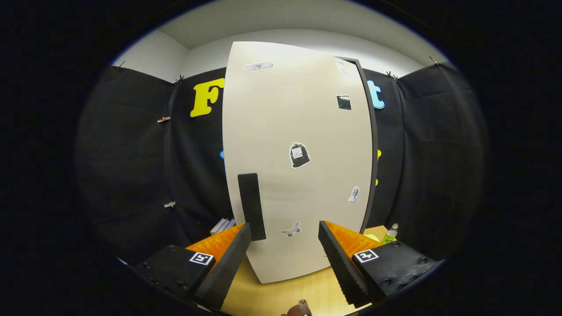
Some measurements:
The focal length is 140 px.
In this picture, how far from the camera is the green label seen at (388, 238)? Give it in cm. A rough figure will do. Just the number.

44

In this picture, how far from the camera is the spot at (369, 176)? Give it in cm. A rough figure will do. Just the number.

32

In this picture, how far from the camera is the spot at (182, 209)? Give it in cm. A rough figure will do. Just the number.

74

In this picture, how far from the camera is the spot at (362, 256)? Give it in cm. A rough figure will do. Just the number.

6

In this picture, how far from the camera is the spot at (169, 173)? Give it in cm. A rough figure will do. Just the number.

72

In this picture, how far from the camera is the spot at (215, 175)? Give it in cm. A rough figure will do. Just the number.

78

